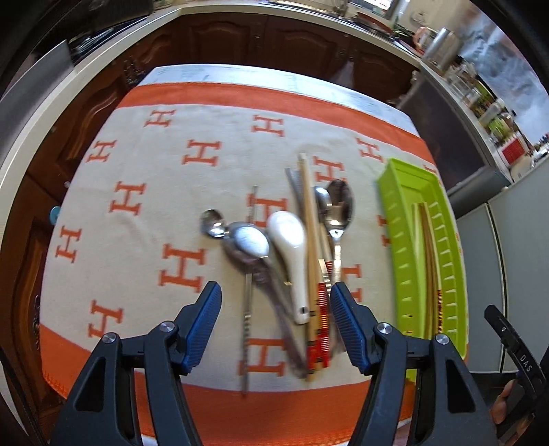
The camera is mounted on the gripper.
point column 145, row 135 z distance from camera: 24.7 centimetres
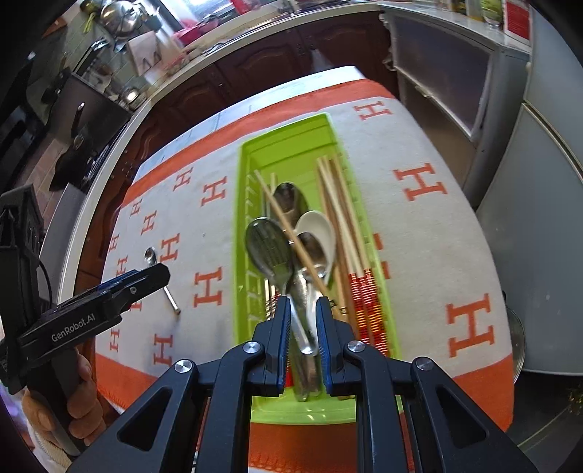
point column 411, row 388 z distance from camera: 6.2 centimetres
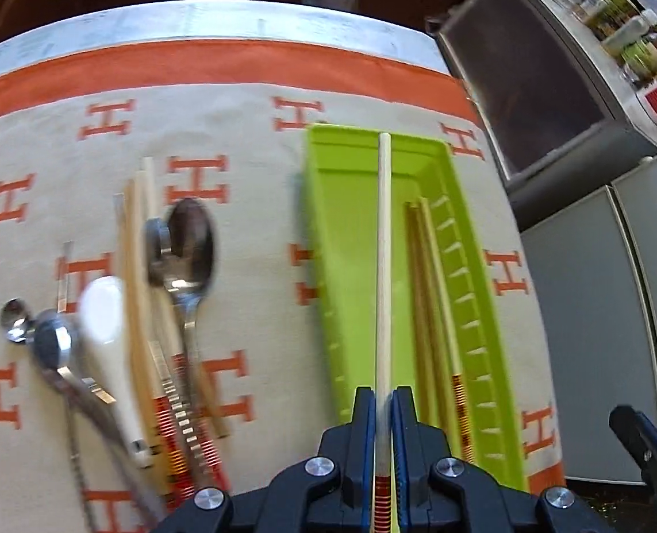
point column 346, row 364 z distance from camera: 18.9 centimetres
